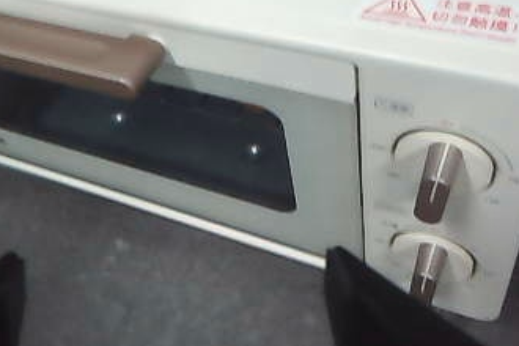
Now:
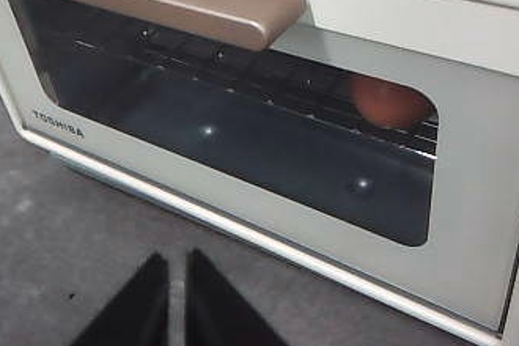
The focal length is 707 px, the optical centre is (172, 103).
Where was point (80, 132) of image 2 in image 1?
[4, 141]
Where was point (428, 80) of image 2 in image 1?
[269, 101]
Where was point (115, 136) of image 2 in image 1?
[35, 143]
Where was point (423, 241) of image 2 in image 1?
[294, 209]
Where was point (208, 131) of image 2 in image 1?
[118, 118]
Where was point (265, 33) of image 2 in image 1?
[132, 88]
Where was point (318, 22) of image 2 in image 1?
[179, 63]
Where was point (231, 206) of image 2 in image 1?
[143, 191]
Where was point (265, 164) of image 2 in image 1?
[170, 144]
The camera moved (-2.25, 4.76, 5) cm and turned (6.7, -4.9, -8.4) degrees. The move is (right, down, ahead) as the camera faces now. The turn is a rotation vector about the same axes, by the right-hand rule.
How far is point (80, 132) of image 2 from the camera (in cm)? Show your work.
Same point in image 1: (4, 141)
Lens distortion: small
With the camera's turn undone = (4, 141) rotated by (-6.7, 4.9, 8.4) degrees = (55, 203)
Shift in y = 203 - 132 = 71 px
Pixels from centre = 203 - 103 = 100 px
Depth = (focal length · move down - pixels from centre · move ahead) / shift = (707 · 4.76 - 100 · 5) / 71 = (3365.32 - 500) / 71 = 2865.32 / 71 = 40.4 cm
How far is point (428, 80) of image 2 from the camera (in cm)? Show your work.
Same point in image 1: (269, 101)
Lens distortion: small
With the camera's turn undone = (269, 101) rotated by (-6.7, 4.9, 8.4) degrees = (325, 203)
Shift in y = 203 - 80 = 123 px
Pixels from centre = 203 - 103 = 100 px
Depth = (focal length · move down - pixels from centre · move ahead) / shift = (707 · 4.76 - 100 · 5) / 123 = (3365.32 - 500) / 123 = 2865.32 / 123 = 23.3 cm
